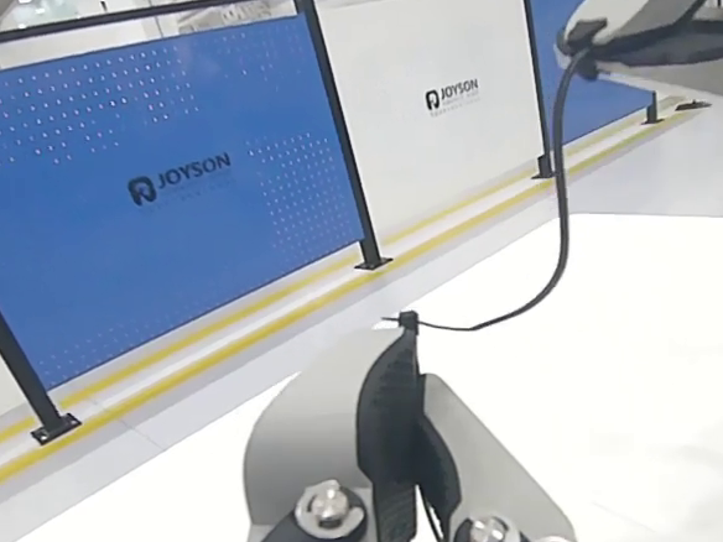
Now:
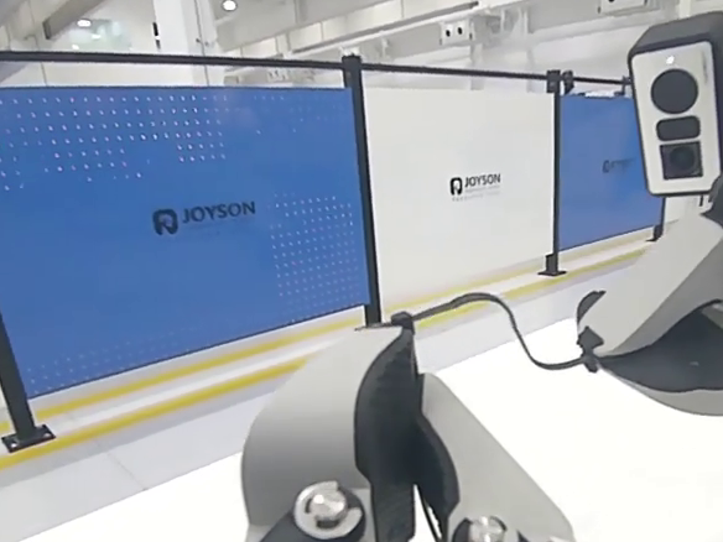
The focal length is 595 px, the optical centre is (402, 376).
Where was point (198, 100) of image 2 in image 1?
[158, 55]
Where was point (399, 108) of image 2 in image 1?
[361, 25]
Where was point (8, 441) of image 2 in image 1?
[37, 434]
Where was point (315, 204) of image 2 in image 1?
[292, 144]
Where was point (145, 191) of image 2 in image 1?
[117, 162]
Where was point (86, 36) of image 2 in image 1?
[29, 12]
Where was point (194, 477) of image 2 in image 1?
[197, 434]
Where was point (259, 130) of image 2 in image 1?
[220, 76]
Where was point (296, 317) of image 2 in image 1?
[295, 264]
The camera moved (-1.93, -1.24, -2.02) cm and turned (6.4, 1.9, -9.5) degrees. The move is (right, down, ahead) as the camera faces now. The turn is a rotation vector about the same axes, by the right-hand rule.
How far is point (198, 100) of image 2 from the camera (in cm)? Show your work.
In image 1: (158, 55)
Lens distortion: too large to triangulate
Depth by eye ≈ 194.2 cm
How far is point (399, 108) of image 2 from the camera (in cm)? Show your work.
In image 1: (361, 25)
Lens distortion: small
Corrected for the turn = (361, 25) rotated by (-6.4, -1.9, 9.5) degrees = (394, 105)
Parallax in x = 394 - 399 = -5 px, too small to triangulate
Depth by eye ≈ 255.9 cm
